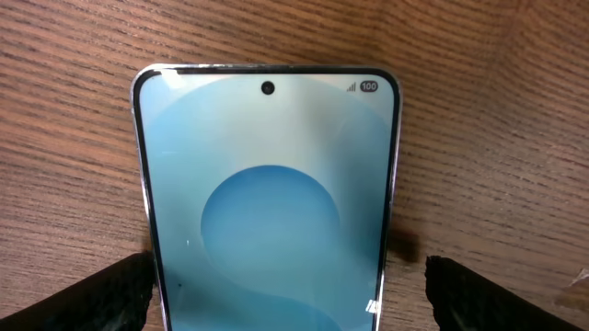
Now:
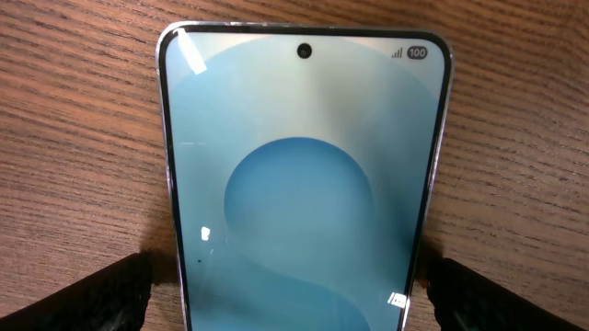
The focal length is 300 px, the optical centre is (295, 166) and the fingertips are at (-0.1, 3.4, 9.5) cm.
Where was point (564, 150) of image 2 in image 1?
[497, 173]
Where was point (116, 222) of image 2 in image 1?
[82, 245]
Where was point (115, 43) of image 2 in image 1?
[84, 75]
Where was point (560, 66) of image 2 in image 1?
[489, 101]
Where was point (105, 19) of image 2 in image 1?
[74, 53]
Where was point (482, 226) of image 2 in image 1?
[431, 242]
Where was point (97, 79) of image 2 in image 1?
[65, 108]
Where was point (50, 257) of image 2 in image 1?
[12, 281]
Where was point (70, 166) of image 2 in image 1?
[36, 191]
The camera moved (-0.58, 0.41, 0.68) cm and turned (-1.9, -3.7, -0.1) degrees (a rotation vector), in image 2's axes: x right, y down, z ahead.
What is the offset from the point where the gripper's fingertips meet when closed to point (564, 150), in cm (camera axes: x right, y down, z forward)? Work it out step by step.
Match in image 1: (497, 173)
Lens distortion: small
Corrected for the turn = (497, 173) rotated by (1.9, 3.7, 0.1) degrees = (526, 164)
Shift in x = 526 - 564 = -38 px
Pixels from centre = 526 - 295 = 231 px
Depth = (focal length * move right - pixels from centre * move ahead) / shift = (300 * (-0.58) - 231 * 0.68) / (-38) = (-174 - 157.08) / (-38) = -331.08 / (-38) = 8.7 cm
Right of the camera = (x - centre x) * depth / focal length = (564 - 295) * 8.7 / 300 = 7.8 cm
Down from the camera = (y - centre y) * depth / focal length = (150 - 166) * 8.7 / 300 = -0.5 cm
Offset = (right, down, depth) - fingertips = (7.8, -0.5, 8.7) - (-0.1, 3.4, 9.5) = (7.9, -3.9, -0.8) cm
Is that point where the fingertips would close? no
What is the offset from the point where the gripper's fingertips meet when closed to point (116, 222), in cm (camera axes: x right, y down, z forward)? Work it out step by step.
Match in image 1: (82, 245)
Lens distortion: small
Corrected for the turn = (82, 245) rotated by (1.9, 3.7, 0.1) degrees = (111, 231)
Shift in y = 231 - 222 = 9 px, too small to triangulate
Depth by eye ≈ 9.3 cm
Right of the camera = (x - centre x) * depth / focal length = (116 - 295) * 9.3 / 300 = -5.5 cm
Down from the camera = (y - centre y) * depth / focal length = (222 - 166) * 9.3 / 300 = 1.7 cm
Offset = (right, down, depth) - fingertips = (-5.5, 1.7, 9.3) - (-0.1, 3.4, 9.5) = (-5.4, -1.7, -0.2) cm
Is that point where the fingertips would close? no
